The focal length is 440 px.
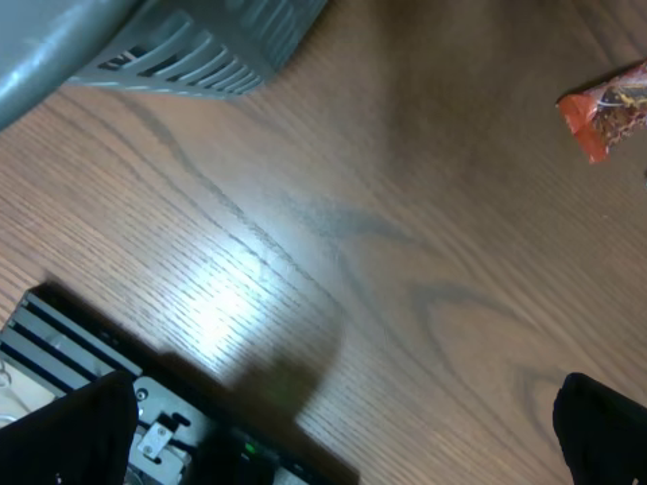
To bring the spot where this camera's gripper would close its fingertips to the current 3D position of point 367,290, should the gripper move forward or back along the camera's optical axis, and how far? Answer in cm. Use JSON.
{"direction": "forward", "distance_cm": 24.3}

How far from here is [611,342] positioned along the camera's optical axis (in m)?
0.334

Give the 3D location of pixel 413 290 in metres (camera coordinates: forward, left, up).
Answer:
(0.336, -0.070, -0.037)

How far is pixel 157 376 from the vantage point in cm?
34.0

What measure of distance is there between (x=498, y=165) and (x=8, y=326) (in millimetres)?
387

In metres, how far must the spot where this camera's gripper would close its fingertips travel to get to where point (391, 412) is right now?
0.285

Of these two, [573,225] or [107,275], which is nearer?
[573,225]

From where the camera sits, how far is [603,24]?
29.7 cm

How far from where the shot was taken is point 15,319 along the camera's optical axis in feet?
1.112

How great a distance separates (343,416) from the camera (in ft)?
1.173

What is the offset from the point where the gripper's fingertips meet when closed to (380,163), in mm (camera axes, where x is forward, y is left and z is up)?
(227, -39, 92)

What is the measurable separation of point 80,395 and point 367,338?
27.9 cm

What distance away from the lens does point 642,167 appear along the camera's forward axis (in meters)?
0.311

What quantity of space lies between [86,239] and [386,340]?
0.245 metres

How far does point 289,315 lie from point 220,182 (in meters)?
0.115

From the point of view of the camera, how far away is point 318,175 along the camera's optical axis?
1.070 ft

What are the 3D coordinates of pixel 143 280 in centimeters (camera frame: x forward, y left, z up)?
(34.8, 14.0, -3.0)

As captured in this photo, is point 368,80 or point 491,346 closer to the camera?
point 368,80

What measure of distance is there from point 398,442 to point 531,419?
111mm

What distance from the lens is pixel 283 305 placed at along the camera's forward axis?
0.345 meters

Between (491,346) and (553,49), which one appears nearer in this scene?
(553,49)

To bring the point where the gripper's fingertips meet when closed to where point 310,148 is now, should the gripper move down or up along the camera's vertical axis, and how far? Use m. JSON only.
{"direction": "up", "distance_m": 0.103}

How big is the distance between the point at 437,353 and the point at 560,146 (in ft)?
0.599

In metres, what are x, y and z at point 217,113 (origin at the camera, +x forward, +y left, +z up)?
(0.323, 0.077, 0.094)

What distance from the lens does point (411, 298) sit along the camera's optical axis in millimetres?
338
